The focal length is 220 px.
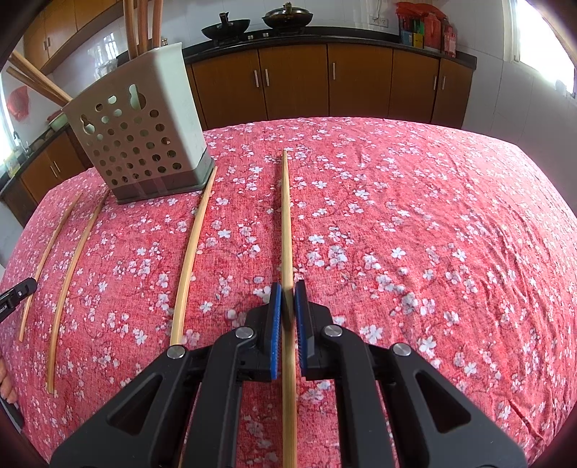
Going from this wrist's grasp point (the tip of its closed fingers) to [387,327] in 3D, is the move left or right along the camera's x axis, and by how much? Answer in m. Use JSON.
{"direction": "right", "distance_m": 0.055}

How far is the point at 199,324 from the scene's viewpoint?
0.12 metres

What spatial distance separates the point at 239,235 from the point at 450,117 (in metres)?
1.83

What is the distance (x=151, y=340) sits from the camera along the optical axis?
11.1 cm

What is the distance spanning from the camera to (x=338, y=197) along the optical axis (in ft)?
0.59

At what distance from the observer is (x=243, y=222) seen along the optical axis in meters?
0.17

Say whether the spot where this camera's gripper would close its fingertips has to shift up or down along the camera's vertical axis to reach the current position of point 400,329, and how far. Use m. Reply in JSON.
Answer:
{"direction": "down", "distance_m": 0.018}

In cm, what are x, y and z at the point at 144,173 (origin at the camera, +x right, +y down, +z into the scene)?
(-14.3, -6.0, 18.3)

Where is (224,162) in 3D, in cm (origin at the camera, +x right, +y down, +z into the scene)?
(-7.0, -8.0, 23.1)

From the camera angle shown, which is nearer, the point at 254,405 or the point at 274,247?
the point at 254,405

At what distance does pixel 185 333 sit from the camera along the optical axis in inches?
4.51

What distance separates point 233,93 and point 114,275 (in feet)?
4.04

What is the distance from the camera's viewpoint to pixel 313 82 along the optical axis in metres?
1.04

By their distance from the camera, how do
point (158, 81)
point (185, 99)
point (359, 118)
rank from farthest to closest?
point (359, 118)
point (185, 99)
point (158, 81)

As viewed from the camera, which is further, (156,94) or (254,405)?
(156,94)

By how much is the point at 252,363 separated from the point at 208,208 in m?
0.15

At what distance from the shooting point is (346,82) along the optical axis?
3.410 ft

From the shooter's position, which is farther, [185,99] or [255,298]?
[185,99]

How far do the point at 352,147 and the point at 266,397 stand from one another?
9.73 inches

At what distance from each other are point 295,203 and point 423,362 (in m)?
0.15

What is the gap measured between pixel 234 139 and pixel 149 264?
0.627ft

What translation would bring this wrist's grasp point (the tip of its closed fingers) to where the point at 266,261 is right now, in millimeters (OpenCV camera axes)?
(-15, -18, 16)

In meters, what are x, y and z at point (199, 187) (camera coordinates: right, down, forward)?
(-0.086, -0.045, 0.201)

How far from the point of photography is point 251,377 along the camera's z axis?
0.06 m

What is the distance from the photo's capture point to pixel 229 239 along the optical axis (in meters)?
0.16

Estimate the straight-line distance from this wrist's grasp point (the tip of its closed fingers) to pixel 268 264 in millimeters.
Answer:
26

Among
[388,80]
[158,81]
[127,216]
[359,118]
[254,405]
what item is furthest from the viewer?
[388,80]
